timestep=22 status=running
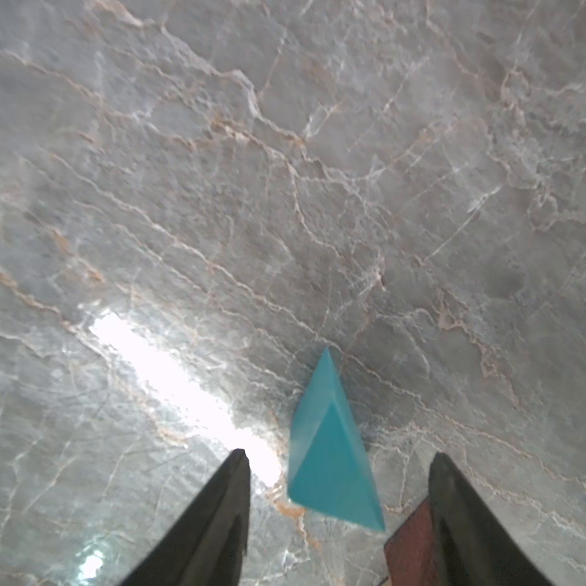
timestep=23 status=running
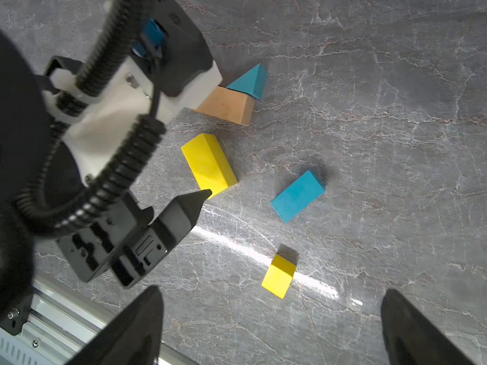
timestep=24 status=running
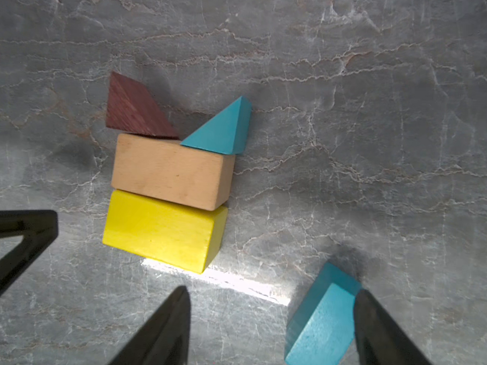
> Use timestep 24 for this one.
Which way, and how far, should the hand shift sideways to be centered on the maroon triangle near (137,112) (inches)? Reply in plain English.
The sideways correction needed to align the end effector with the maroon triangle near (137,112) is 2.9 inches left.
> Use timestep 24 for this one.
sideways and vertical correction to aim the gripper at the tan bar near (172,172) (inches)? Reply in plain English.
The sideways and vertical offset from the gripper's axis to the tan bar near (172,172) is 2.1 inches left and 0.8 inches up.
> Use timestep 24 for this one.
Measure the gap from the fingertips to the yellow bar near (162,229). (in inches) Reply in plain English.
The distance separating the yellow bar near (162,229) from the fingertips is 2.9 inches.
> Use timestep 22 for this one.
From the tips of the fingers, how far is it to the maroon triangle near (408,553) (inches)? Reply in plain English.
From the end effector fingertips to the maroon triangle near (408,553) it is 2.1 inches.
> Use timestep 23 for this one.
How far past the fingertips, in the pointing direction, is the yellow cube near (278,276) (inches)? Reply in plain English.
In the gripper's forward direction, the gap from the tips to the yellow cube near (278,276) measures 4.6 inches.
